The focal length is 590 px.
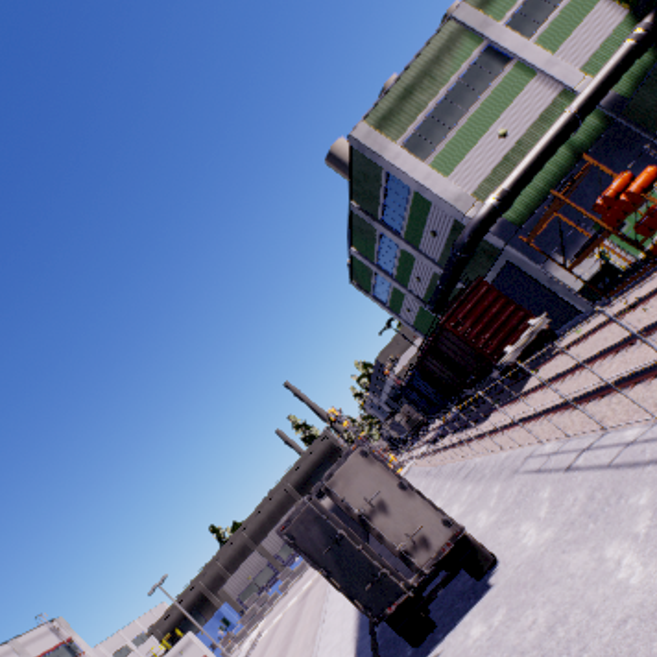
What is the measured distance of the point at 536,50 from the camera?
3440 cm

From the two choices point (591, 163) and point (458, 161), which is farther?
point (458, 161)

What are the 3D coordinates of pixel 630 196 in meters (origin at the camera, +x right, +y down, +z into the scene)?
(9.98, -4.24, 23.24)

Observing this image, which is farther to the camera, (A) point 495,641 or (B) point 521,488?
(B) point 521,488

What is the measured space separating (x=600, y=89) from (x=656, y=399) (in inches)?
979

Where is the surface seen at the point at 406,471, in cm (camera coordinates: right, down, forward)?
(648, 1279, 5241)

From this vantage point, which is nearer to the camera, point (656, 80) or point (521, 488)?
point (521, 488)

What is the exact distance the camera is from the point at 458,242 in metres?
32.3

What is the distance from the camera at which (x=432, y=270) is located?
1649 inches

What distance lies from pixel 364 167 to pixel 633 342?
2233 centimetres

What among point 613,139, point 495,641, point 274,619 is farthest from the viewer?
point 274,619

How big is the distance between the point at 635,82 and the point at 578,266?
9639mm

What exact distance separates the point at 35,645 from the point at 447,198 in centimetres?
4621

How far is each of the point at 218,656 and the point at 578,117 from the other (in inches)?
2790

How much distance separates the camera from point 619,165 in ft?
108

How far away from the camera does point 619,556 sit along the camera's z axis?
8.86 metres

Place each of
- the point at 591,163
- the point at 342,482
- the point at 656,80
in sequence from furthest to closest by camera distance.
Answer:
the point at 656,80
the point at 591,163
the point at 342,482

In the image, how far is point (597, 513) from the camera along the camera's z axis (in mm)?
10749

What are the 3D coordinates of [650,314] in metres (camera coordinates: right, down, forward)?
(8.64, -0.17, 18.37)

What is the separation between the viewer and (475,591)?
12865 mm

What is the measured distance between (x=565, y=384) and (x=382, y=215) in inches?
871

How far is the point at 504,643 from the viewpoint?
9604mm

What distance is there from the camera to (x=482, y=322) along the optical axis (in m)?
31.2
